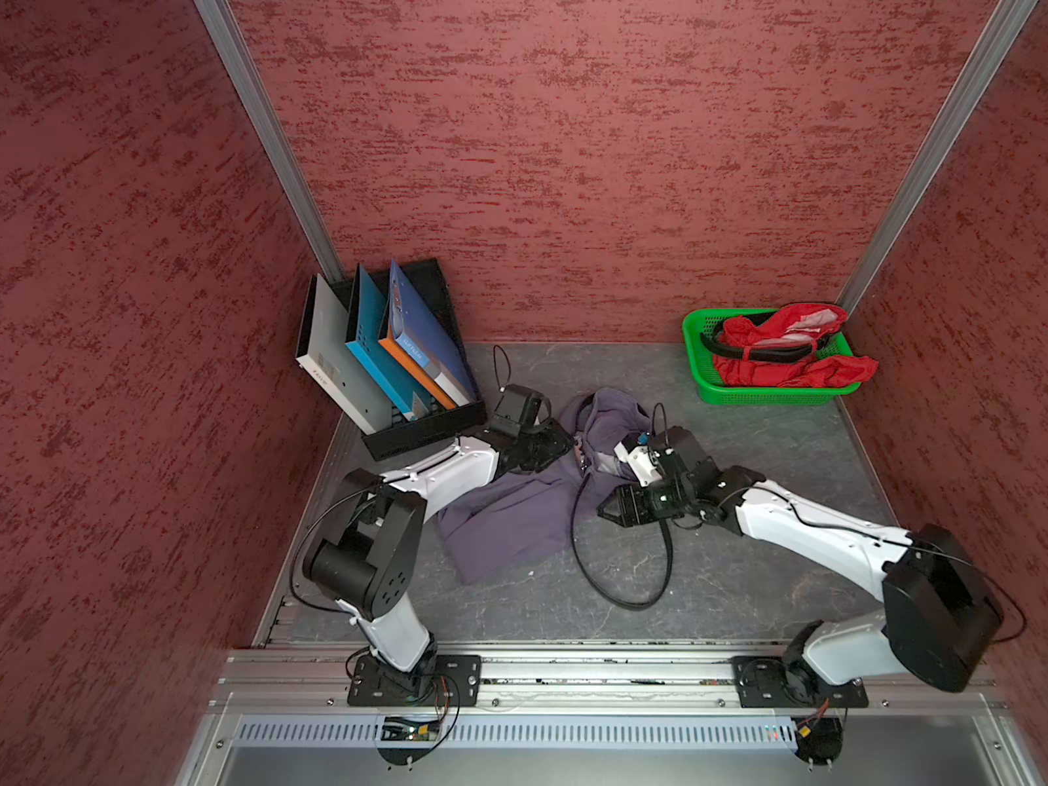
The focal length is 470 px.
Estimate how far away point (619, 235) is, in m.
1.02
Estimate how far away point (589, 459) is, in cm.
95.1
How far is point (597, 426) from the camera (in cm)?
97.7
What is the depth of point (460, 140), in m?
0.86
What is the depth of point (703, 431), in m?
1.06
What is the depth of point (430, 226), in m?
1.00
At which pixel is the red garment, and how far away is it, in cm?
(732, 330), 119.3 cm
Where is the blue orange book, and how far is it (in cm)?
(414, 341), 84.4 cm
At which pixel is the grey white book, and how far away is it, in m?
(323, 354), 0.827 m
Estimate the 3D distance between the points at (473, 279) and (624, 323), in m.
0.39
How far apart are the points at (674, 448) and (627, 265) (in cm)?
56.1
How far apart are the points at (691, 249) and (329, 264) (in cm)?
79.8
